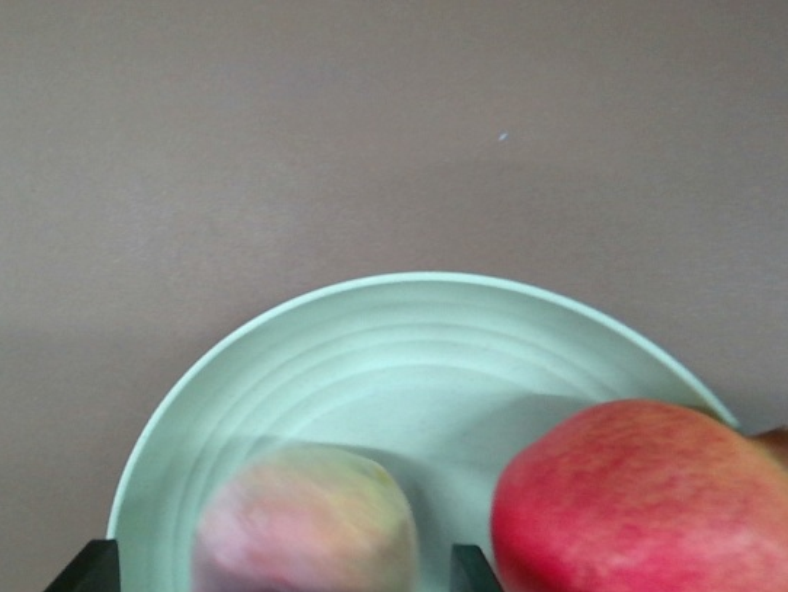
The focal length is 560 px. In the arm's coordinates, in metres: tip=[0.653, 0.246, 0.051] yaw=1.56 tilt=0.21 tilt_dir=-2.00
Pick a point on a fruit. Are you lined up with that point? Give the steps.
Fruit: at (304, 581)
Spot straight below the gripper: (289, 556)
Error right in the image ≈ 0.006 m
Error up in the image ≈ -0.004 m
Image right, in the arm's axes = (cos(yaw), sin(yaw)) = (cos(1.56), sin(1.56)) = (0.011, 1.000)
Image up, in the arm's axes = (-sin(yaw), cos(yaw)) = (-1.000, 0.011)
Move = error right × image right + error up × image up = 0.006 × (0.011, 1.000) + (-0.004) × (-1.000, 0.011) = (0.004, 0.006) m
Target = tip + move = (0.653, 0.246) + (0.004, 0.006) = (0.657, 0.252) m
Length of the move = √(0.004² + 0.006²) = 0.007 m
Lined up (within 0.02 m)? 0.007 < 0.02, so yes
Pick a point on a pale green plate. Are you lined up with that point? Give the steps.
Pale green plate: at (428, 371)
Spot straight below the gripper: (289, 556)
Error right in the image ≈ 0.039 m
Error up in the image ≈ 0.050 m
Image right, in the arm's axes = (cos(yaw), sin(yaw)) = (cos(1.56), sin(1.56)) = (0.011, 1.000)
Image up, in the arm's axes = (-sin(yaw), cos(yaw)) = (-1.000, 0.011)
Move = error right × image right + error up × image up = 0.039 × (0.011, 1.000) + 0.050 × (-1.000, 0.011) = (-0.050, 0.040) m
Target = tip + move = (0.653, 0.246) + (-0.050, 0.040) = (0.603, 0.286) m
Length of the move = √((-0.050)² + 0.040²) = 0.064 m
Lined up (within 0.02 m)? 0.064 ≥ 0.02, so no
